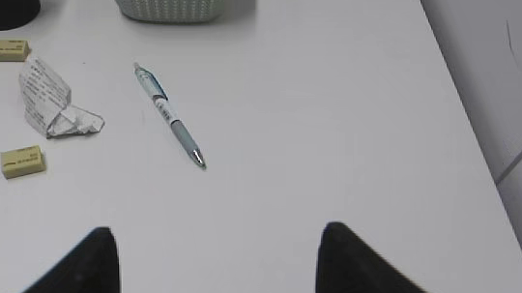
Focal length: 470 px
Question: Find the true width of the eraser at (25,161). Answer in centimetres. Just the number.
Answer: 2.3

